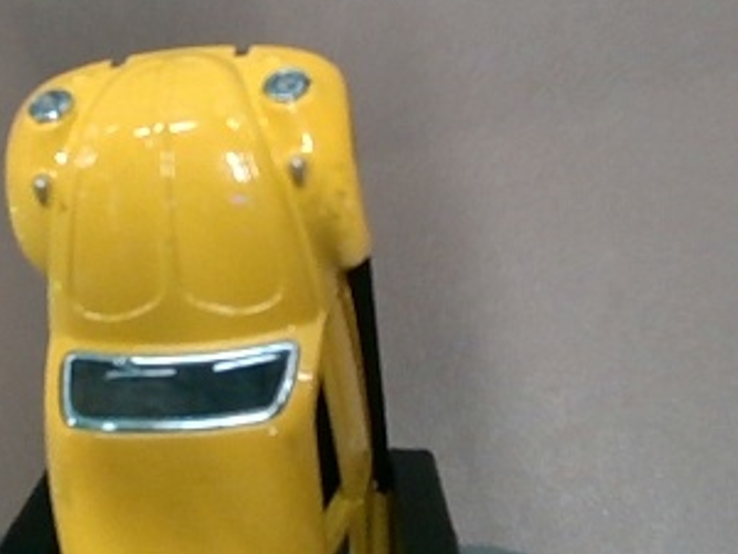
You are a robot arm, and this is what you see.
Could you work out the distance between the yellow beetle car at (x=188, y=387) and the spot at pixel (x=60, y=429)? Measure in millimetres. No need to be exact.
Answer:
Somewhere around 17 mm.
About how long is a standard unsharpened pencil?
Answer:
about 19 centimeters
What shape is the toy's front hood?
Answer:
It is rounded and curved, narrowing toward the front.
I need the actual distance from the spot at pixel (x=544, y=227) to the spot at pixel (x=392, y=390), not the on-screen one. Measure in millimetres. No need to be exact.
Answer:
Best guess: 60 mm.
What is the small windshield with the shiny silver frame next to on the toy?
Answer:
the yellow hood
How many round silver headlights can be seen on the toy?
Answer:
two
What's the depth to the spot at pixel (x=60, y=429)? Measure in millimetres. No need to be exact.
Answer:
Around 117 mm.
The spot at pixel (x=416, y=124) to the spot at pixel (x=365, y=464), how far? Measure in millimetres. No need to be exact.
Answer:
Close to 120 mm.
